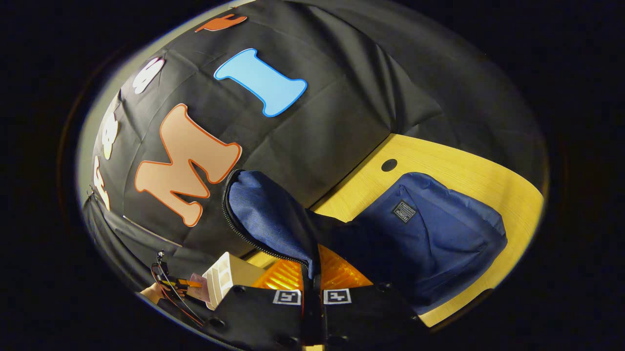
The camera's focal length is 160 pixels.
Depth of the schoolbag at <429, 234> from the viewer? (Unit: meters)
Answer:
Maybe 0.206 m.
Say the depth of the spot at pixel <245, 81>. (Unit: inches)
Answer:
It's roughly 13.6 in from the lens.
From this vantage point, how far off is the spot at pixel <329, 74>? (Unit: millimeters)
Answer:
It's roughly 387 mm from the lens.
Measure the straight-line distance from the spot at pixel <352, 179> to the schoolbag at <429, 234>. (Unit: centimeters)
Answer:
That's roughly 34.9 cm.
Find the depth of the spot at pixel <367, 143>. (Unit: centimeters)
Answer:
About 51.9 cm.
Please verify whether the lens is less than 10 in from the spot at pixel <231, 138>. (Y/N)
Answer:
N
